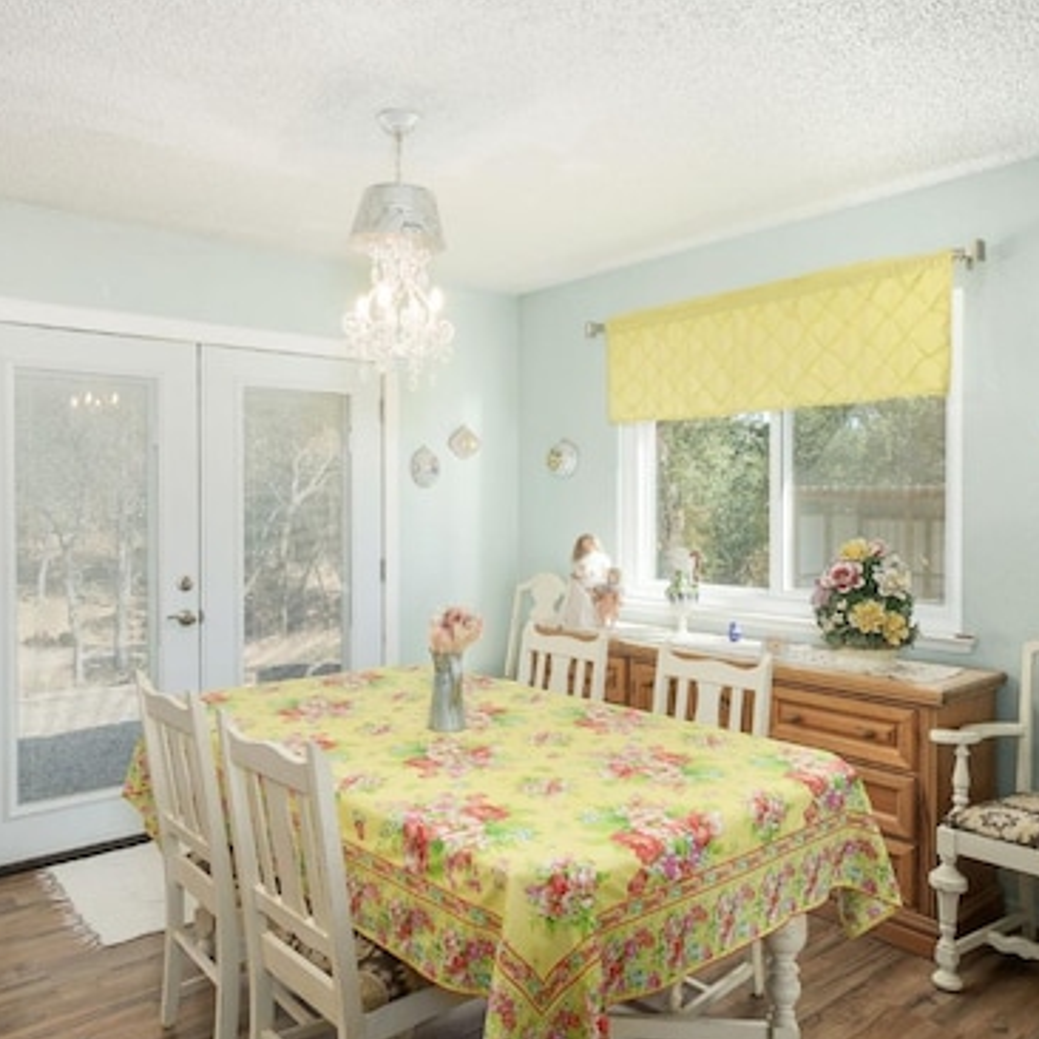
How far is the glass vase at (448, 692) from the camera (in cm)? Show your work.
Edge pixels: (448, 652), (448, 733)
Actual size ≈ 21.3 cm
Size in the image = 733 - 652 = 81 px
Focal length ≈ 960 px
Depth = focal length · actual size / size in the image = 960 · 21.3 / 81 = 252.4 cm
